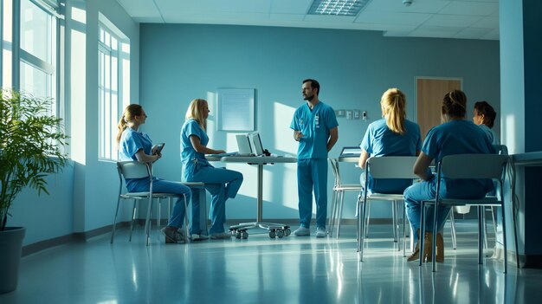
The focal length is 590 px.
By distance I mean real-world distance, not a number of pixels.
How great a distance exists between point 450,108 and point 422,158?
377mm

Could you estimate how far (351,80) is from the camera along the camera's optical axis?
8.21 meters

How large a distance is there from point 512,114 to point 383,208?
4137 millimetres

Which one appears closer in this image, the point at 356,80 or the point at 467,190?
the point at 467,190

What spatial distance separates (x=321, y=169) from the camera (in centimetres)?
608

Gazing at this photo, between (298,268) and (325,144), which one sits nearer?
(298,268)

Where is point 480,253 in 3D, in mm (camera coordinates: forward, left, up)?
(4062, -1448, -702)

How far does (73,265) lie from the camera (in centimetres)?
402

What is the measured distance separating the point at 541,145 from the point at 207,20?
15.9 feet

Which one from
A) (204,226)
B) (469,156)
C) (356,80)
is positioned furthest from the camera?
(356,80)

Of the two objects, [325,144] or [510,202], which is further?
[325,144]

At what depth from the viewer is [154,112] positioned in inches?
311

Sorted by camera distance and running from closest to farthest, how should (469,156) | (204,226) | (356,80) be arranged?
1. (469,156)
2. (204,226)
3. (356,80)

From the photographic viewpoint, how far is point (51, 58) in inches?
215

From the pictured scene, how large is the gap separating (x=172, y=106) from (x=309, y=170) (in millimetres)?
2605

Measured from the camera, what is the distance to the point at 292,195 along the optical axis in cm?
802

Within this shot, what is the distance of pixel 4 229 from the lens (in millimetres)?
3195

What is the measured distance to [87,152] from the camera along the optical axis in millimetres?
5680

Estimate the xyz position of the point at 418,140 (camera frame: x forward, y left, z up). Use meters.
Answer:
(4.71, -1.19, 0.09)

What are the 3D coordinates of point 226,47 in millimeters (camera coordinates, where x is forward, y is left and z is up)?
(8023, 610, 1433)

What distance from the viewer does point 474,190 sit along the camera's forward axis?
3.76m

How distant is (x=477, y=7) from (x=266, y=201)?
361 cm

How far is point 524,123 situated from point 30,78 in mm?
3890
